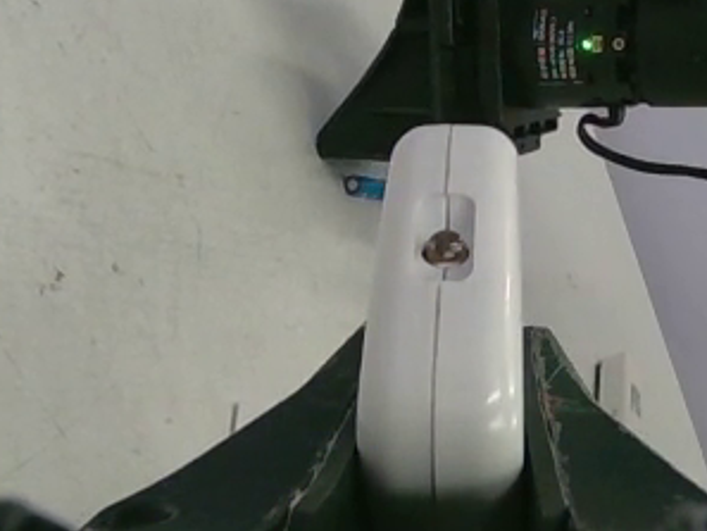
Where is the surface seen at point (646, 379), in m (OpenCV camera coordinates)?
(0.235, 0.092, 0.731)

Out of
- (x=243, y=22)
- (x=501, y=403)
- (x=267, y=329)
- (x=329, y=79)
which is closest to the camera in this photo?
(x=501, y=403)

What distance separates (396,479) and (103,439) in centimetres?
23.5

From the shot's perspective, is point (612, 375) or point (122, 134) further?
point (612, 375)

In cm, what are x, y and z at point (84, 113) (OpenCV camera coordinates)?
(-9.4, -5.4, 34.7)

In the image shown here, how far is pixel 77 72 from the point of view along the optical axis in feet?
1.155

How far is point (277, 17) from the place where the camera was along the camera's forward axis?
0.479 m

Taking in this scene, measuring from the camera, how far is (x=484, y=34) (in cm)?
39.3

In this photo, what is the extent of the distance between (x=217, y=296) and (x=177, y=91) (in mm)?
88

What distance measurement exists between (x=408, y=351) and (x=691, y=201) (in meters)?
0.812

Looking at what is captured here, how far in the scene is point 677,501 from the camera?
7.4 cm

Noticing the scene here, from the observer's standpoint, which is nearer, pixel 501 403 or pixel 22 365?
pixel 501 403

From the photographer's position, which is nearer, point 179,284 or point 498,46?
point 179,284

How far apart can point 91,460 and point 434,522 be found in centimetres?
24.3

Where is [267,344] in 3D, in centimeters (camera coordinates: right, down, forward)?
(-3.2, 3.1, 38.0)

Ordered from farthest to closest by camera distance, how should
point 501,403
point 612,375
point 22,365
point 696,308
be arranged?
point 696,308 > point 612,375 > point 22,365 > point 501,403

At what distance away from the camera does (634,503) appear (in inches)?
2.97

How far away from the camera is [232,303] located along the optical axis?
373 mm

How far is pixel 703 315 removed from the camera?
819mm

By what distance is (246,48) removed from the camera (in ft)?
1.458

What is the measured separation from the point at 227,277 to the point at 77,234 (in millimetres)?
68

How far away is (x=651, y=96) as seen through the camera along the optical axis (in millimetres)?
377
